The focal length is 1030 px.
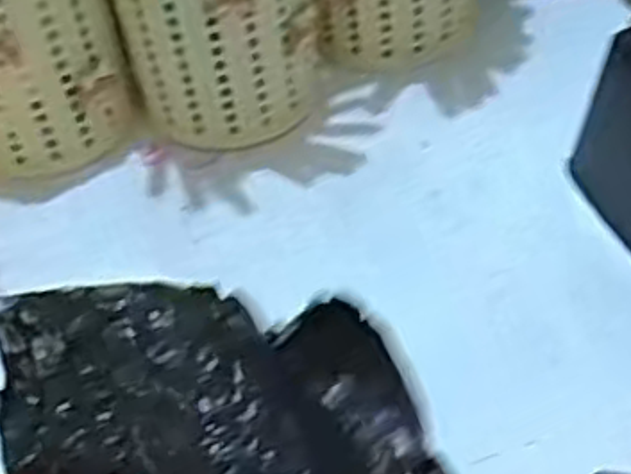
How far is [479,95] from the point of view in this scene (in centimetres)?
47.8

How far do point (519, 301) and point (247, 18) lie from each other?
0.517 ft

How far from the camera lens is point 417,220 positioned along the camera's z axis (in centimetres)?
43.4

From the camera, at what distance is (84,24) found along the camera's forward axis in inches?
17.11

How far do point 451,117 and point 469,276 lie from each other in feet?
0.300

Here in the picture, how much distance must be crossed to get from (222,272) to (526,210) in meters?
0.130

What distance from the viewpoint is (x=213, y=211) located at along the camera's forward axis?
1.459ft

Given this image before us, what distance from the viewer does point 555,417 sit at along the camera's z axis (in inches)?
14.34

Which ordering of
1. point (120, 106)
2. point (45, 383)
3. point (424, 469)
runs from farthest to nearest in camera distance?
point (120, 106) → point (424, 469) → point (45, 383)

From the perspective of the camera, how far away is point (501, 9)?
521 mm

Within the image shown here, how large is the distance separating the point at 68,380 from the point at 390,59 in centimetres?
26.5

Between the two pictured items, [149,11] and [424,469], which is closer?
[424,469]

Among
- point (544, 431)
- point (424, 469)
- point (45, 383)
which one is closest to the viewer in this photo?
point (45, 383)

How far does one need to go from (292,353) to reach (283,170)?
0.498 feet

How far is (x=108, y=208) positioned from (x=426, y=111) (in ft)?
0.491

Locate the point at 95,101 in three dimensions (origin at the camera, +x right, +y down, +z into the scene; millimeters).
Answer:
(-94, -58, 455)

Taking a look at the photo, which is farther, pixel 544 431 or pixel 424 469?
pixel 544 431

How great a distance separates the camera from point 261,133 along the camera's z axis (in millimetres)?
464

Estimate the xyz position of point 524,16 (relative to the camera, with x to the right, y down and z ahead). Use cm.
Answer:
(10.4, -10.9, 51.4)

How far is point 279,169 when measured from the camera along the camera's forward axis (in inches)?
18.01

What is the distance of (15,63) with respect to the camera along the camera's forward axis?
423 millimetres

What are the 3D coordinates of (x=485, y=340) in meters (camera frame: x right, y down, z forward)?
(0.066, 0.040, 0.392)
